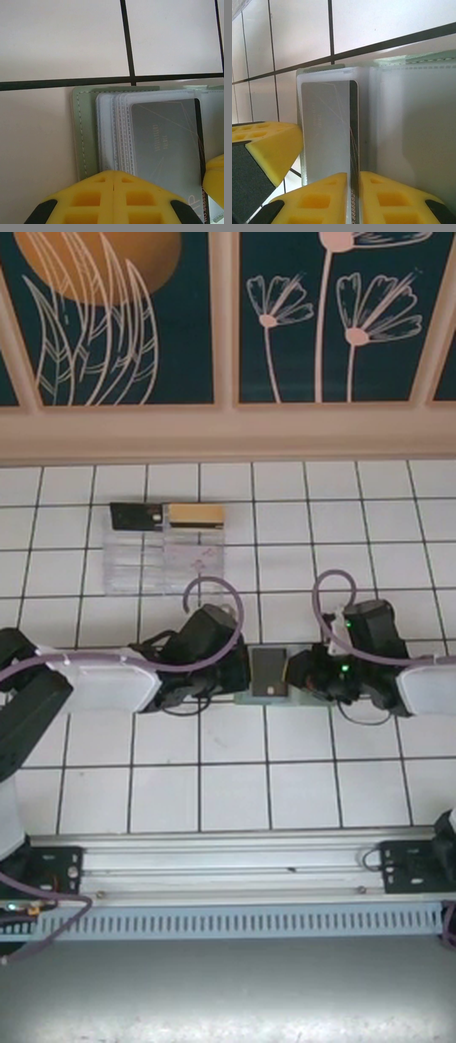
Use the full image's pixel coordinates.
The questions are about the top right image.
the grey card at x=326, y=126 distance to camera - 11 cm.
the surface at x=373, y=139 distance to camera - 9 cm.
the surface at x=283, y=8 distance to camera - 17 cm.
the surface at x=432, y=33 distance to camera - 7 cm.
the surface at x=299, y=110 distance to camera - 14 cm.
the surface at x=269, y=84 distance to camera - 21 cm.
